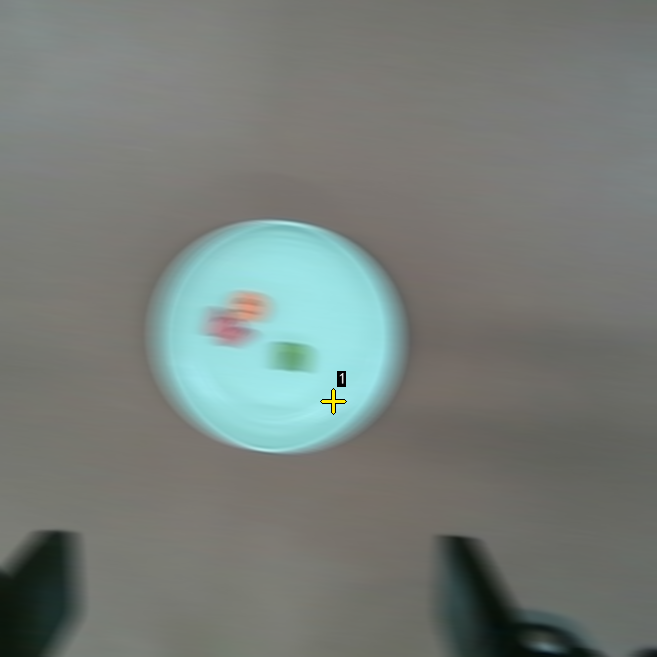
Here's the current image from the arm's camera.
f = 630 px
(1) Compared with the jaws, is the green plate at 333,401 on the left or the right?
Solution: It's right for the green plate at 333,401.
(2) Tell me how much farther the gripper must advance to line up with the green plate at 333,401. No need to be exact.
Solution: Roughly 15 in ahead of the tips.
